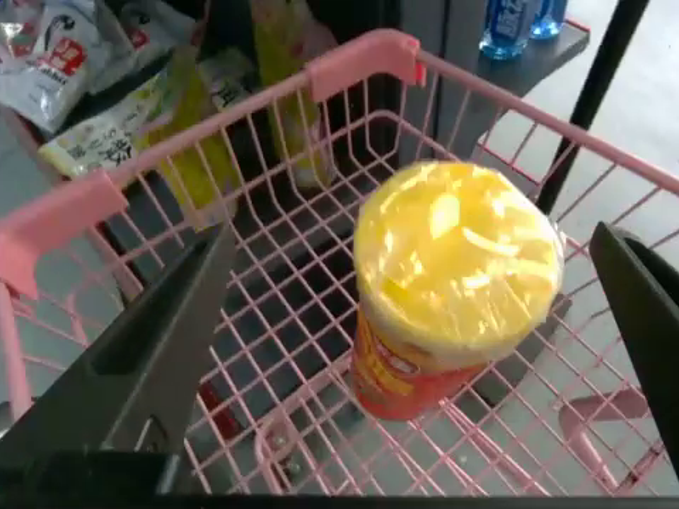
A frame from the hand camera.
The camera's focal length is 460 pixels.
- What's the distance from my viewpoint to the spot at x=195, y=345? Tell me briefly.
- It's 9.9 cm away.
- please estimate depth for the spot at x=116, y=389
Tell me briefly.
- The camera is 7.5 cm from the spot at x=116, y=389.
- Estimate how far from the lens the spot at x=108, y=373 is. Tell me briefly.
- Roughly 8.3 cm.
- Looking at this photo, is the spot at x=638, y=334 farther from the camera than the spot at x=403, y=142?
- no
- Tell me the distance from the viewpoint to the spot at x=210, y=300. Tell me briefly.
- The camera is 10.8 cm from the spot at x=210, y=300.
